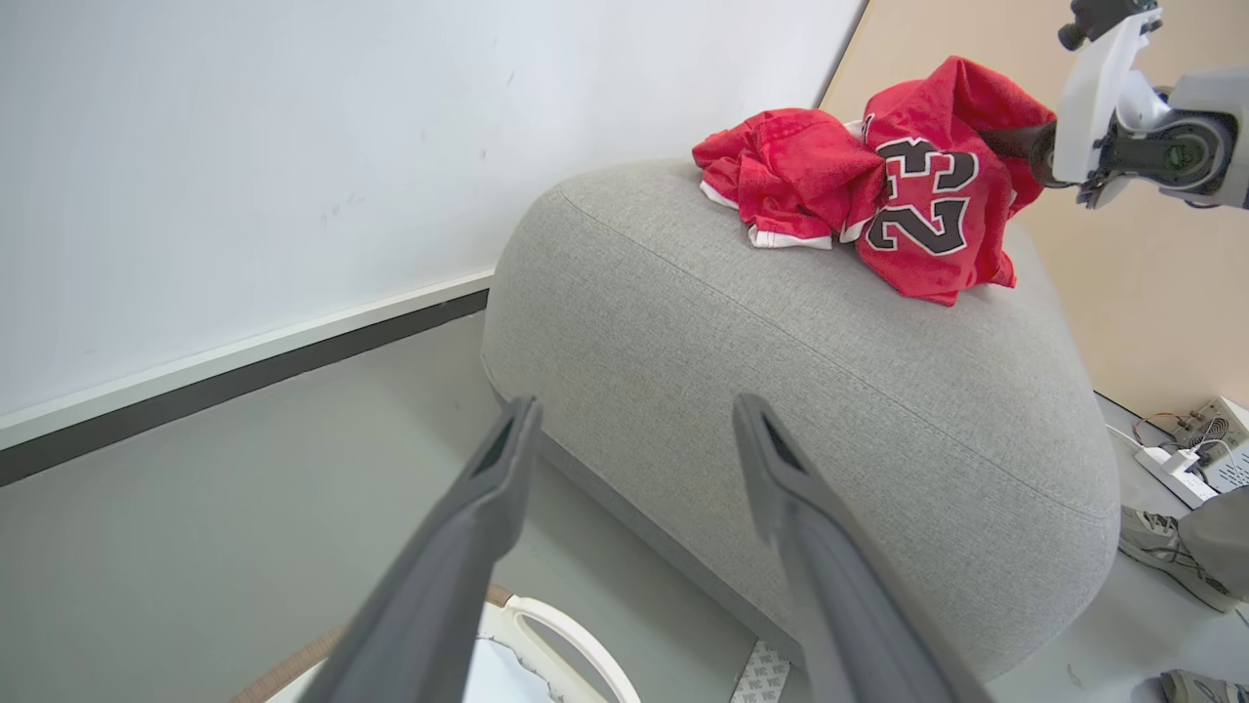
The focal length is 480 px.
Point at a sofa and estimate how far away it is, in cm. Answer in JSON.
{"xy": [781, 370], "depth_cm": 34.4}
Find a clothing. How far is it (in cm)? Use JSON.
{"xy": [781, 172], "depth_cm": 39.1}
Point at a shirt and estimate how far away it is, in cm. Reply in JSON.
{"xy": [927, 211], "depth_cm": 34.8}
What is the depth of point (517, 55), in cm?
57.7
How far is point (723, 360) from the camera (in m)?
0.36
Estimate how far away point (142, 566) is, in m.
0.38
